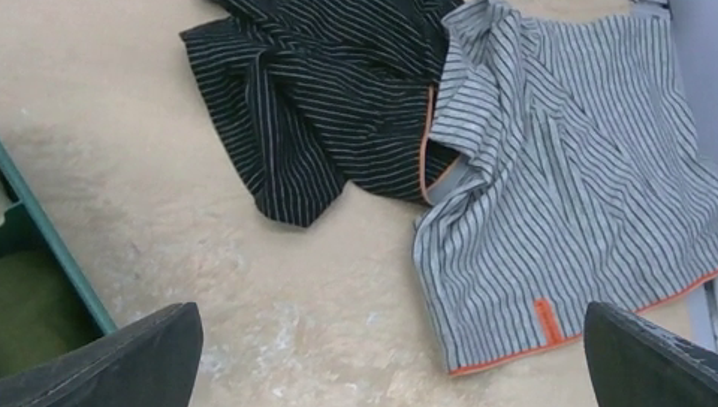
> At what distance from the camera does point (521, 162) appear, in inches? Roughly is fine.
18
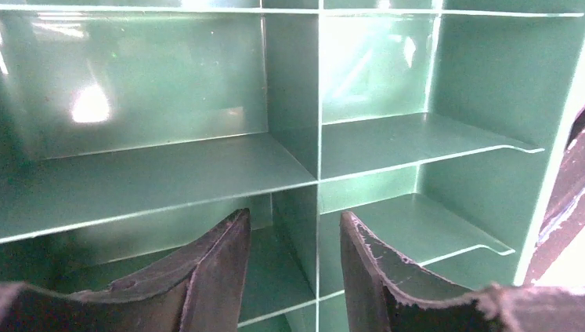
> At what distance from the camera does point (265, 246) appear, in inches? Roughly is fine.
8
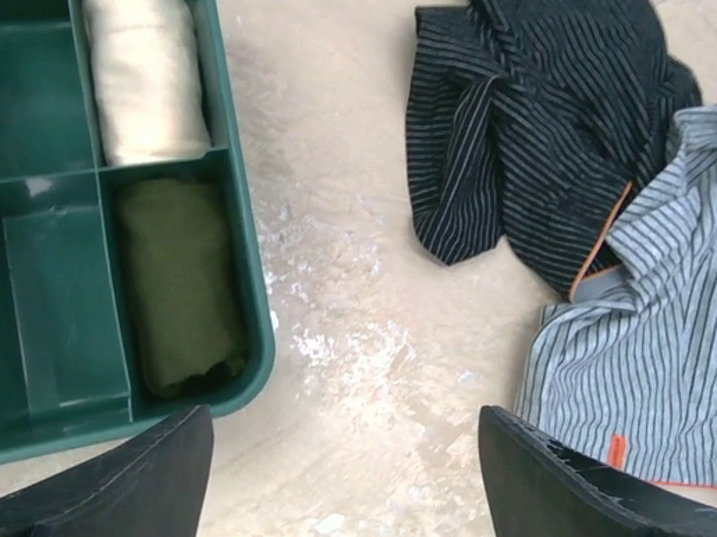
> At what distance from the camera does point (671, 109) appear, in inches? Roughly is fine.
16
